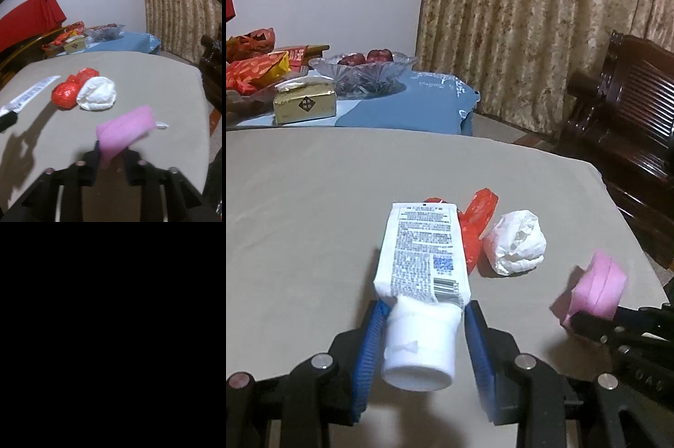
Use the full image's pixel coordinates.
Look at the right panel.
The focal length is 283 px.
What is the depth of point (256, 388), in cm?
6.5
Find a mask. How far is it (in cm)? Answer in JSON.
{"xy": [599, 289], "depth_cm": 18.5}
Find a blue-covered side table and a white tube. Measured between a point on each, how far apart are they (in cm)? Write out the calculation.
Blue-covered side table: pixel (404, 101), depth ≈ 57.5 cm
White tube: pixel (422, 261), depth ≈ 13.9 cm
Offset across the image ≈ 32.5 cm
Depth offset = 57.5 − 13.9 = 43.6 cm
Distance = √(offset across the image² + depth offset²) = √(32.5² + 43.6²) = 54.4 cm
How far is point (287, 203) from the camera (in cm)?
28.6
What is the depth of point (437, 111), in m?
0.55
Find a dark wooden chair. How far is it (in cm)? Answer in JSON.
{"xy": [642, 123], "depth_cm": 118.7}
